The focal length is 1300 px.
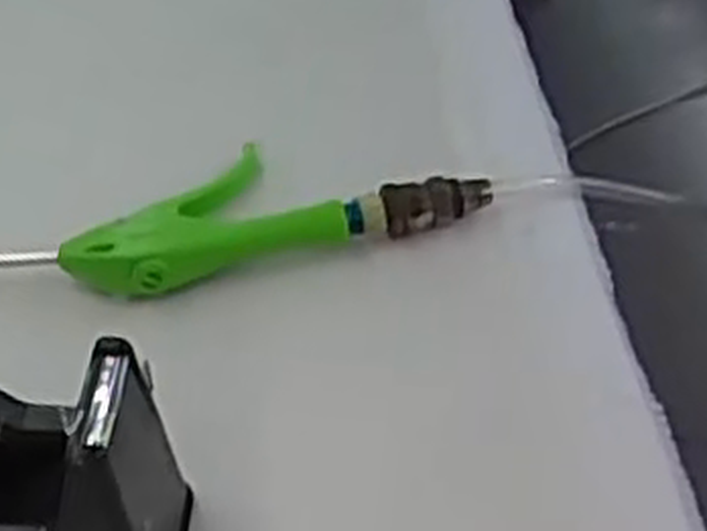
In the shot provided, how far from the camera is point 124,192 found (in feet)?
4.61

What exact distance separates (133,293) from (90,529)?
16.6 cm

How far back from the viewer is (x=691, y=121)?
6.573 ft

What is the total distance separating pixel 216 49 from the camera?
127.3 centimetres

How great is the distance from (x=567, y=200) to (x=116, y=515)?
275 mm

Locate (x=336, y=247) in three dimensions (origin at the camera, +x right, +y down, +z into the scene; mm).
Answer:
(-8, -8, 580)

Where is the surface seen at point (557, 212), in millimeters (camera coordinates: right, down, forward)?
(89, -24, 595)

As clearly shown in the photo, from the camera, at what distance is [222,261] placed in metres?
0.56

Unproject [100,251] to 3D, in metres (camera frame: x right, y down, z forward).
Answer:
(-0.110, -0.006, 0.557)

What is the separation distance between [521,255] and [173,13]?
746 millimetres

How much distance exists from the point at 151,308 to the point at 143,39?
72.7cm

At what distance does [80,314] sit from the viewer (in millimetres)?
570

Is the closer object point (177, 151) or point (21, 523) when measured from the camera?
point (21, 523)

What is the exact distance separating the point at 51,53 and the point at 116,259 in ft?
2.51

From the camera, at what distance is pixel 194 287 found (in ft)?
1.84

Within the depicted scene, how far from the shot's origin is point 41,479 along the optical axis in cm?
43.7

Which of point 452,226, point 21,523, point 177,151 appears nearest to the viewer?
point 21,523

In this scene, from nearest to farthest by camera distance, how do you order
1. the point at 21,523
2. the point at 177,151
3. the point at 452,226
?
the point at 21,523
the point at 452,226
the point at 177,151

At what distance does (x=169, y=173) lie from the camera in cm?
138.7

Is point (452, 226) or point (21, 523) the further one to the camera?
point (452, 226)

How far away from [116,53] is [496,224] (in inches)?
29.10

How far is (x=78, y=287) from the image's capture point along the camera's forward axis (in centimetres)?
56.5
